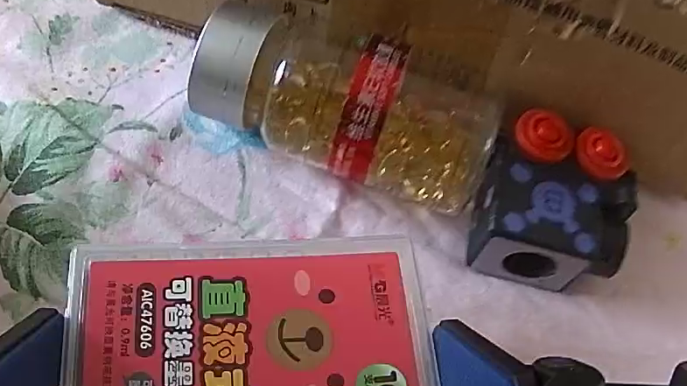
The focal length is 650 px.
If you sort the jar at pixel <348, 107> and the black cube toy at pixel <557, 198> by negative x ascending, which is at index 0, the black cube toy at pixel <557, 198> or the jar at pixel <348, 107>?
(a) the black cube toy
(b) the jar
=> (a)
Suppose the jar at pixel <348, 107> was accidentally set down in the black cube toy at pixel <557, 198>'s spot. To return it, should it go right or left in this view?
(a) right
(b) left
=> (b)
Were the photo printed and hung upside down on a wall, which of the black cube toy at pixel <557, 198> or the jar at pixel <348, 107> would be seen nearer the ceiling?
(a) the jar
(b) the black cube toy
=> (b)
